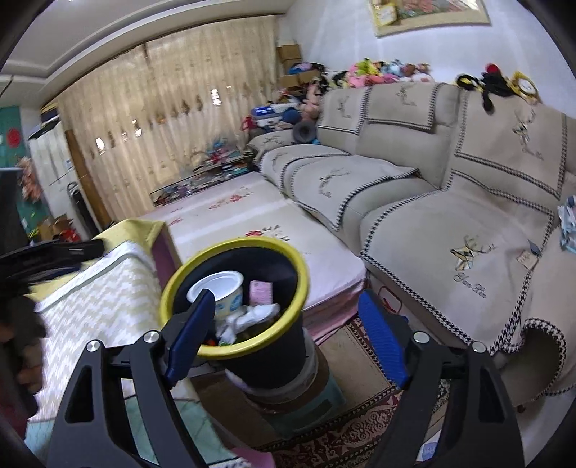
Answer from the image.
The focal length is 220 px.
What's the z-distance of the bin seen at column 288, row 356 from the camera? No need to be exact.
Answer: About 35 cm
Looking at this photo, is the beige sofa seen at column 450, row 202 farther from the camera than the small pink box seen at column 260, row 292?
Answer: Yep
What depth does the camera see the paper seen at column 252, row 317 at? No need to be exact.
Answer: About 32 cm
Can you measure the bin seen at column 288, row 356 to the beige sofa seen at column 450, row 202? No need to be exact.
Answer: About 85 cm
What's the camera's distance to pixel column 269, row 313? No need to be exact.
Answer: About 32 cm
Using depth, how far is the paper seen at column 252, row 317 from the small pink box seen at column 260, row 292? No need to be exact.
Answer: About 10 cm
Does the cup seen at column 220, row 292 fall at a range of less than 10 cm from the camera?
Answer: Nope
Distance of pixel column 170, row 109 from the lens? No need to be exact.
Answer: About 221 cm
